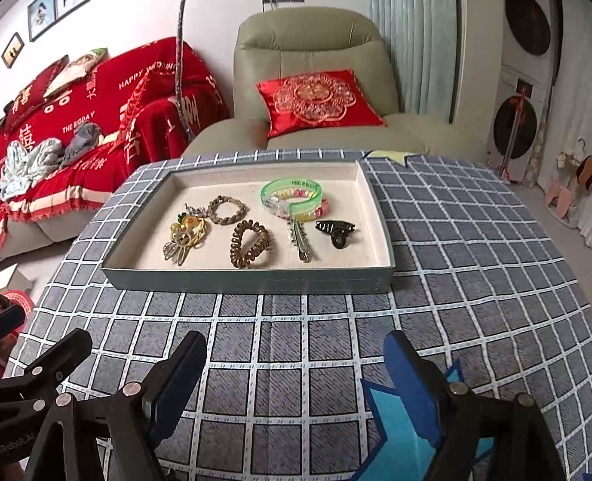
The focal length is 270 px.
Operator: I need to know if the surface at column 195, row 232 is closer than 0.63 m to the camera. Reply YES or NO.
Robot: YES
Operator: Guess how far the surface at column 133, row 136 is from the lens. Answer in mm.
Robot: Around 765 mm
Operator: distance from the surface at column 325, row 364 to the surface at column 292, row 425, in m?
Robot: Around 0.053 m
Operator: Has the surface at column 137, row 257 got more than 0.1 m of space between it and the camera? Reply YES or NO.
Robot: YES
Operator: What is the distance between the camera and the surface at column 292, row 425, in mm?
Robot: Around 147 mm
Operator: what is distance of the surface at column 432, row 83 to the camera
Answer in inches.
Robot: Around 35.6 in
